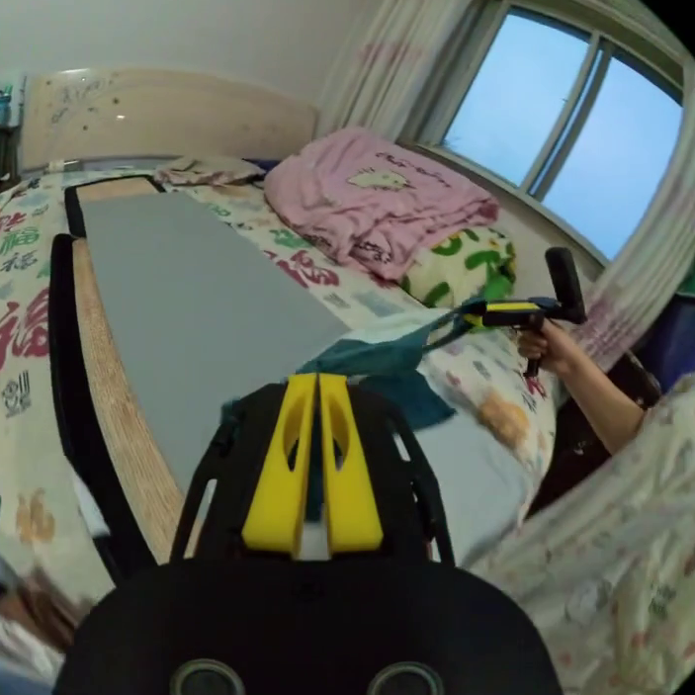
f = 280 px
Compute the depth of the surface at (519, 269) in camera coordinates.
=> roughly 5.7 feet
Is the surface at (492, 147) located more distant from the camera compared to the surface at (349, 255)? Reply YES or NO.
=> YES
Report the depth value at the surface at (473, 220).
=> roughly 4.5 feet
